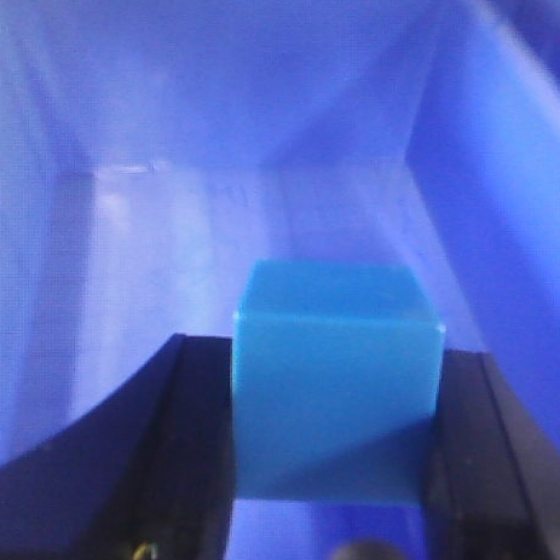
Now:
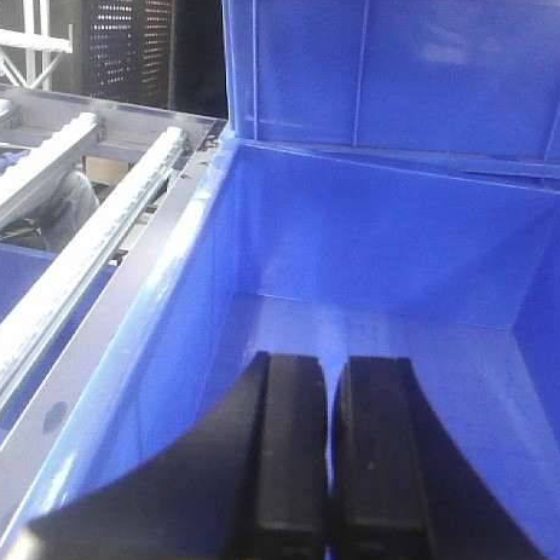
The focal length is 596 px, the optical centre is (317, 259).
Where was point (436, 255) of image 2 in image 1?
[302, 85]
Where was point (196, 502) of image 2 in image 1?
on the gripper
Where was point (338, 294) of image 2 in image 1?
[191, 154]
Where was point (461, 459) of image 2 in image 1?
on the gripper
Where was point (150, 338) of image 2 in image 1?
out of view
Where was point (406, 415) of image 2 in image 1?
on the gripper
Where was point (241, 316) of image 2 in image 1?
[70, 205]
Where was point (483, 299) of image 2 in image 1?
[367, 129]
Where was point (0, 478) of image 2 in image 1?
out of view
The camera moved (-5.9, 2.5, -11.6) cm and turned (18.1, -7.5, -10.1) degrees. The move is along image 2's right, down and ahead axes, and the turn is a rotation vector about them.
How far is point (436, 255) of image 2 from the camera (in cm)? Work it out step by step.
In image 1: (302, 85)
Lens distortion: small
With the camera's turn undone = (302, 85) rotated by (-18.1, 7.5, 10.1) degrees = (393, 284)
Disparity in x = 393 - 436 = -43 px
Pixels from centre = 393 - 317 = 76 px
Depth = (focal length * move right - pixels from centre * move ahead) / disparity = (596 * (-5.9) - 76 * (-11.6)) / (-43) = (-3516.4 - (-881.6)) / (-43) = -2634.8 / (-43) = 61.3 cm
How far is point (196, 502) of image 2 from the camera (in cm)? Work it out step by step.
In image 1: it moves with the camera, so can't triangulate
Depth: about 6.9 cm
